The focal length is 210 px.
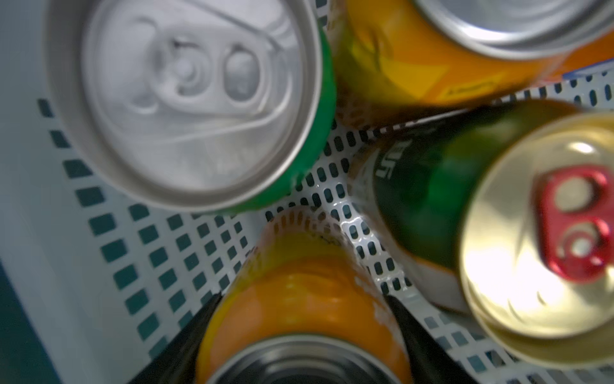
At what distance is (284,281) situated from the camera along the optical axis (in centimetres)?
6.4

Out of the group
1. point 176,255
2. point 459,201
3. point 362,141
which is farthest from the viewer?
point 362,141

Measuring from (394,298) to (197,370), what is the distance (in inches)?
2.99

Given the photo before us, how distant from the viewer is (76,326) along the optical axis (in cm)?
7.0

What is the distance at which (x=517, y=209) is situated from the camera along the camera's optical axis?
0.045 meters

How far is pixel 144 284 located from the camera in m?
0.087

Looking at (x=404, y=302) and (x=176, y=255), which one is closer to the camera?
(x=176, y=255)

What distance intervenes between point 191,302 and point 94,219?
5.3 centimetres

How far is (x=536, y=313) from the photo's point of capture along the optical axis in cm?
4.9

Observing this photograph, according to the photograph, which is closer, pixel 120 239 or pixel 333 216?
pixel 120 239

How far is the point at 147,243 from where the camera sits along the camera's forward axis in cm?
9.2

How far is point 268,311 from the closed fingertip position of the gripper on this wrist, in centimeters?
4.2

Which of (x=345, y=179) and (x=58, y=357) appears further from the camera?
(x=345, y=179)

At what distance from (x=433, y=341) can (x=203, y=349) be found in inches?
2.78

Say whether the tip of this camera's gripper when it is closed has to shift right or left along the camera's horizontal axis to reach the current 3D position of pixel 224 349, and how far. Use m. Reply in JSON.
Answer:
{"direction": "left", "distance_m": 0.021}

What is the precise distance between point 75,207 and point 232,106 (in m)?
0.074

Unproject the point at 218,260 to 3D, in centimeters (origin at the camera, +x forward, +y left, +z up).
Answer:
(12.5, 5.0, -4.1)

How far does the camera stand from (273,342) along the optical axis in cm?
5.4

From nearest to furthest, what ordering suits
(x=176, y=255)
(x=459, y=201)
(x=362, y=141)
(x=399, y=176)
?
1. (x=459, y=201)
2. (x=399, y=176)
3. (x=176, y=255)
4. (x=362, y=141)

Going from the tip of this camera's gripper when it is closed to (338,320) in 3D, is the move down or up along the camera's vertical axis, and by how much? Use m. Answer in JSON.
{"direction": "up", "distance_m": 0.017}

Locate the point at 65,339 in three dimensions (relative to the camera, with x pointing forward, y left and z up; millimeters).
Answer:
(69, 77, -47)

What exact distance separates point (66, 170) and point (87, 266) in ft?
0.105

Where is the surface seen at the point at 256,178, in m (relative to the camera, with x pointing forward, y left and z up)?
(0.047, 0.010, 0.002)

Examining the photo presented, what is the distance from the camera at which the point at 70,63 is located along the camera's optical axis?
44 millimetres

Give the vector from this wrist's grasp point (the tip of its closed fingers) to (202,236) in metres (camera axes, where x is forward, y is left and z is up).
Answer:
(0.024, 0.056, 0.024)

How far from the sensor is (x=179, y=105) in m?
0.045

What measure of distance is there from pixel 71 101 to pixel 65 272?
0.057 meters
